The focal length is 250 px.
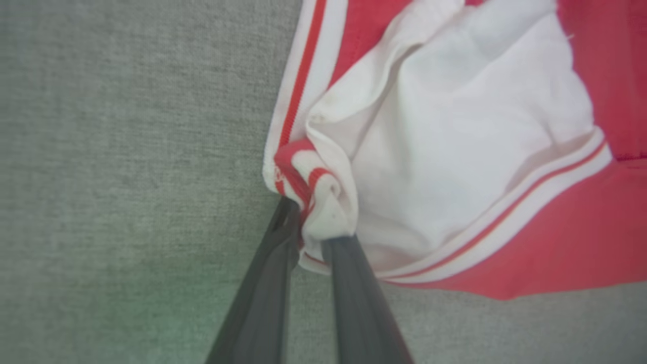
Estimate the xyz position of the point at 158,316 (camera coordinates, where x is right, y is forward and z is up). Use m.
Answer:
(-0.060, 0.088, -0.052)

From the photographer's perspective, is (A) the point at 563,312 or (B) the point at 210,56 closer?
(B) the point at 210,56

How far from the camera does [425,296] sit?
11.6 cm

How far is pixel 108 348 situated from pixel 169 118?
8.7cm

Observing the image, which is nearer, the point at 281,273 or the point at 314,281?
the point at 281,273

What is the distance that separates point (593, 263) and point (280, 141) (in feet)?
0.610

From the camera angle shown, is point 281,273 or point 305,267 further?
point 305,267

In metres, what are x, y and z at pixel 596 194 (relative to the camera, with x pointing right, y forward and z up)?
(0.145, 0.123, -0.011)

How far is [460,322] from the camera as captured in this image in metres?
0.124

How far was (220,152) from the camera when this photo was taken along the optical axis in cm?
8.7

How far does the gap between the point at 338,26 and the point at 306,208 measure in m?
0.067

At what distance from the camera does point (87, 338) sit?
0.083 m

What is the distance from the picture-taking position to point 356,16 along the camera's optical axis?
0.091 m

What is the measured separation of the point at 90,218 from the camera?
8.0cm

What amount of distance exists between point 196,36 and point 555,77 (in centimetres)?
15.2

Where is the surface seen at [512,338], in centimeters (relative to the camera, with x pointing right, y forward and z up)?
(10.9, 13.6, -9.5)

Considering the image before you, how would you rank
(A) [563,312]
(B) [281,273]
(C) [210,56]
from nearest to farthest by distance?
1. (B) [281,273]
2. (C) [210,56]
3. (A) [563,312]

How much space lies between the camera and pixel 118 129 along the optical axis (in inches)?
3.15

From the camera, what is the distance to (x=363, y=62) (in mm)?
90

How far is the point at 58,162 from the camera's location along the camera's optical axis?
0.077 m

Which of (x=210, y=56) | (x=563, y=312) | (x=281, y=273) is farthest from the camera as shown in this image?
(x=563, y=312)

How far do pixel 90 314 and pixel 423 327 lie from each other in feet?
0.457
